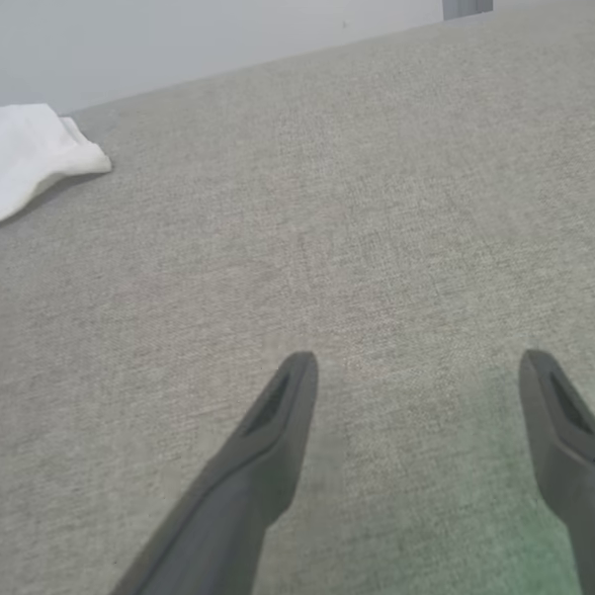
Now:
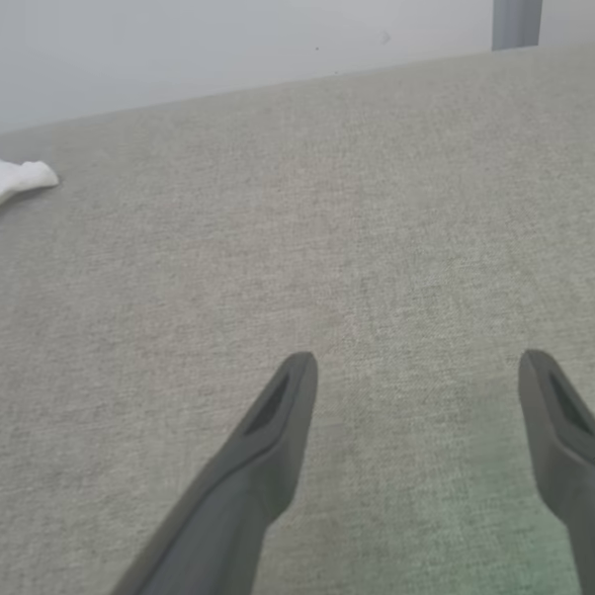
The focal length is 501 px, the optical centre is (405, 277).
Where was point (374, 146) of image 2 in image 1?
[314, 113]
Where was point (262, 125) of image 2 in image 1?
[204, 106]
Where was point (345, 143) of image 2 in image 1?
[286, 113]
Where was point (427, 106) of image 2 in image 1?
[368, 73]
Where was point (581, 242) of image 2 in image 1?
[518, 181]
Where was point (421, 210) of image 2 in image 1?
[359, 167]
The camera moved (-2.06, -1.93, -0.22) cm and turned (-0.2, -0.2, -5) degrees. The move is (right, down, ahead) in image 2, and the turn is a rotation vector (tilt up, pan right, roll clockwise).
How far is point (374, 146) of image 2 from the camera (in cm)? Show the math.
Match in image 1: (314, 113)
Lens distortion: small
Corrected for the turn = (314, 113) rotated by (0.2, 0.2, 5) degrees = (330, 104)
Shift in x = 330 - 374 = -44 px
Pixels from centre = 330 - 405 = -75 px
Depth = (focal length × move right - pixels from centre × move ahead) / shift = (501 × (-2.06) - (-75) × (-0.22)) / (-44) = (-1032.06 - 16.5) / (-44) = -1048.56 / (-44) = 23.8 cm
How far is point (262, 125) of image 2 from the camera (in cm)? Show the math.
Match in image 1: (204, 106)
Lens distortion: small
Corrected for the turn = (204, 106) rotated by (0.2, 0.2, 5) degrees = (222, 87)
Shift in x = 222 - 262 = -40 px
Pixels from centre = 222 - 405 = -183 px
Depth = (focal length × move right - pixels from centre × move ahead) / shift = (501 × (-2.06) - (-183) × (-0.22)) / (-40) = (-1032.06 - 40.26) / (-40) = -1072.32 / (-40) = 26.8 cm
